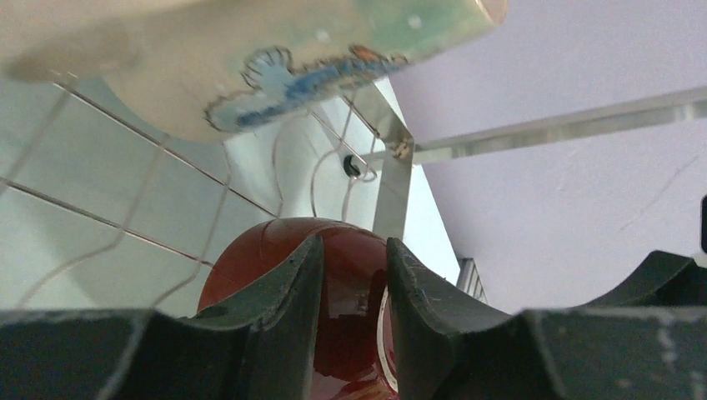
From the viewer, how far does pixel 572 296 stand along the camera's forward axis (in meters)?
0.61

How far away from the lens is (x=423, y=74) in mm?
489

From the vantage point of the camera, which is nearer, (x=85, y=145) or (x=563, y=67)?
(x=85, y=145)

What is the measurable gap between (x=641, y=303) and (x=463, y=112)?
0.35m

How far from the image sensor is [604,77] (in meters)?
0.41

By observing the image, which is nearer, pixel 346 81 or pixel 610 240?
pixel 346 81

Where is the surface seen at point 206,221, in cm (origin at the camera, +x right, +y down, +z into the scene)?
(-9.3, 1.2, 22.3)

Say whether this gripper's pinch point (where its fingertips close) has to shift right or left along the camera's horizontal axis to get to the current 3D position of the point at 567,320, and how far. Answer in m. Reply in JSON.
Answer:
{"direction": "right", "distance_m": 0.022}

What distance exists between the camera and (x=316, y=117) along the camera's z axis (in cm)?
32.1

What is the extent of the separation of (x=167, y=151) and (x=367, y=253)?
13.5cm

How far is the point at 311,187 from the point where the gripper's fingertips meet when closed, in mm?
165

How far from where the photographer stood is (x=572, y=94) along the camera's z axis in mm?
433

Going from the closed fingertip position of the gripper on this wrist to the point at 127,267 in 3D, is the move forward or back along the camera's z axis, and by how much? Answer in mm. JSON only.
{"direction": "forward", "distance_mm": 34}

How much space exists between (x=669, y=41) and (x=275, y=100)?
44.3 centimetres

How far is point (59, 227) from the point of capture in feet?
0.53

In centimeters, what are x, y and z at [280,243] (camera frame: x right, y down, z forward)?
(-3.3, 1.9, 15.9)

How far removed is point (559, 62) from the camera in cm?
41.9

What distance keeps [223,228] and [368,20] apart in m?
0.17

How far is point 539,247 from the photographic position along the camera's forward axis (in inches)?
22.92

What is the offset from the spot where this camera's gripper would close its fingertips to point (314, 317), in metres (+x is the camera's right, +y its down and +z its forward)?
(-0.012, 0.022, -0.027)

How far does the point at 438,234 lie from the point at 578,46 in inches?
11.59

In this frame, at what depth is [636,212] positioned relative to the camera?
1.587 ft

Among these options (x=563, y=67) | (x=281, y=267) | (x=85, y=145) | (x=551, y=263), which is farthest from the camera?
(x=551, y=263)

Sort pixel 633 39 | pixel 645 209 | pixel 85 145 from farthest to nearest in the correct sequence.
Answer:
pixel 645 209
pixel 633 39
pixel 85 145

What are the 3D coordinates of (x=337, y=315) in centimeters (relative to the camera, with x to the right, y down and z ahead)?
(-0.7, 4.2, 13.3)

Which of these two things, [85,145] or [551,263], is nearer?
[85,145]

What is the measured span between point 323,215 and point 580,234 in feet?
1.42
